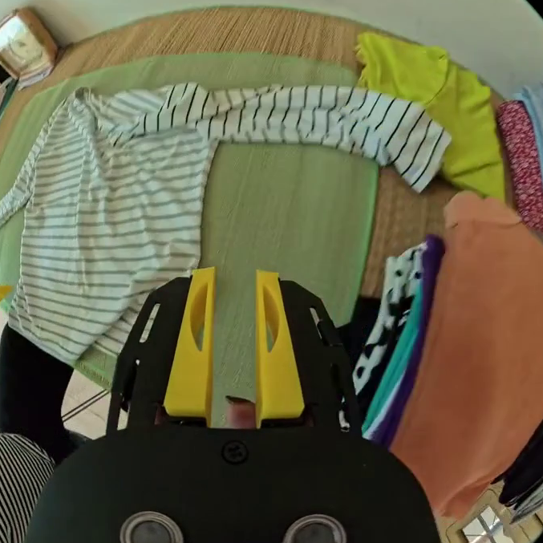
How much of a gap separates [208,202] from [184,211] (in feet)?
0.127

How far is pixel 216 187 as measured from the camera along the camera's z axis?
30.9 cm

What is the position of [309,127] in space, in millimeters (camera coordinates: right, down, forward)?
(63, -215, 301)

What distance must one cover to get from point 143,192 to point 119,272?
13.4 centimetres

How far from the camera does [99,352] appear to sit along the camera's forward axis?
0.288 meters

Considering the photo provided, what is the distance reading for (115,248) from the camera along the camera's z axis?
0.982 ft

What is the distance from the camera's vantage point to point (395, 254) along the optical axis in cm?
30.2

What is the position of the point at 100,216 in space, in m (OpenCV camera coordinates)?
(-0.286, -0.097, 0.303)

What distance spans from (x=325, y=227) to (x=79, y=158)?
1.605 feet

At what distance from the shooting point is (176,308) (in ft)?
0.279

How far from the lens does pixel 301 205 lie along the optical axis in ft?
1.000

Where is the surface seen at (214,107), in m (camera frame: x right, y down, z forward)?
(-0.085, -0.275, 0.311)

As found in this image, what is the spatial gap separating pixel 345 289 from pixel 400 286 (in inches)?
2.91

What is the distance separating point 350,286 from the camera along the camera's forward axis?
29.8 centimetres

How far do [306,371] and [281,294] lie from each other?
3.8 cm

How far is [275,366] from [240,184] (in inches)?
11.35

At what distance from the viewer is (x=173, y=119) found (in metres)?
0.309

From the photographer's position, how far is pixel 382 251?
0.992 ft
